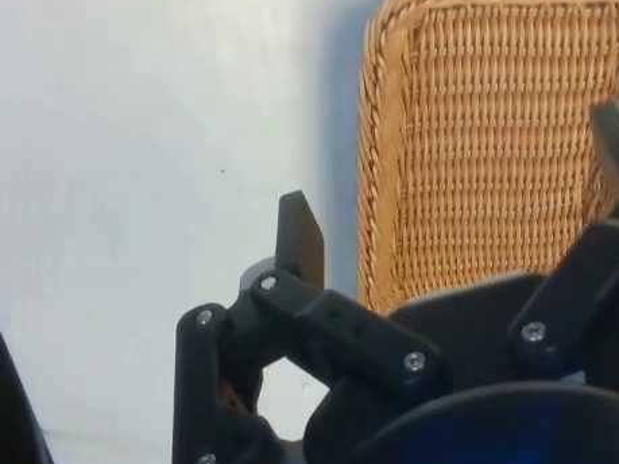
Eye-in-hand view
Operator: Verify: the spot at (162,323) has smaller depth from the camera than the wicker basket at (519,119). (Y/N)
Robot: N
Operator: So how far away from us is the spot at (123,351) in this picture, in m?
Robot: 0.657 metres.
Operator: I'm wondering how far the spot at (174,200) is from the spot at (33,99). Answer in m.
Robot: Somewhere around 0.109 metres.
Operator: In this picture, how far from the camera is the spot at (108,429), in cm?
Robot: The camera is 71.6 centimetres from the spot at (108,429).
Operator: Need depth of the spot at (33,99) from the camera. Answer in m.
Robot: It's about 0.520 metres away.
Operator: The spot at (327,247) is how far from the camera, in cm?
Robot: I'd estimate 59.8 centimetres.
